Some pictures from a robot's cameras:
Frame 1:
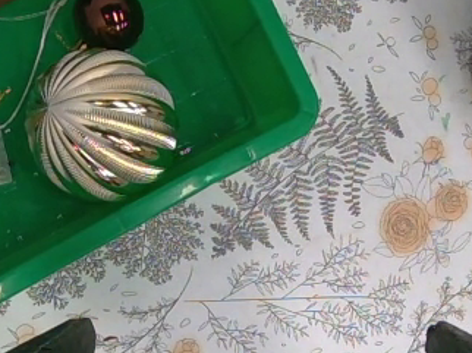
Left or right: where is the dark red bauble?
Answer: left
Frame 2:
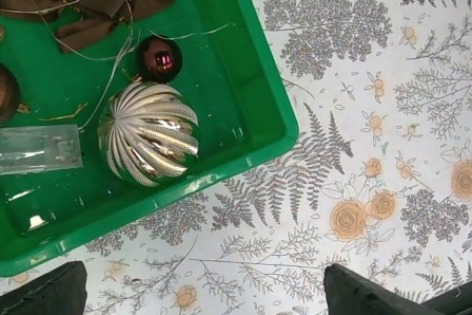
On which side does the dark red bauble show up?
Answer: left
